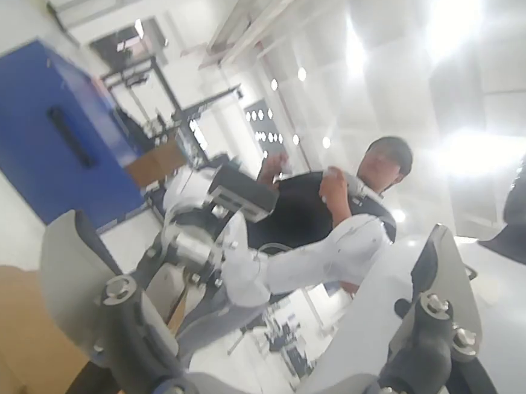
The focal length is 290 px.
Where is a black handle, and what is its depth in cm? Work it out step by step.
Position in the image: (55, 114)
Edges: (51, 107), (91, 167)
Apparent size = √((91 − 51)² + (167 − 107)²) = 72 px
Actual size ≈ 14.3 cm
Depth = focal length × actual size ÷ apparent size = 290 × 14.3 ÷ 72 = 57.6 cm
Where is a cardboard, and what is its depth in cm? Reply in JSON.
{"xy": [163, 160], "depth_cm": 83.4}
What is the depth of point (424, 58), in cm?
470.7
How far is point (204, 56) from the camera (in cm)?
714.2
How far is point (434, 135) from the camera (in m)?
5.179
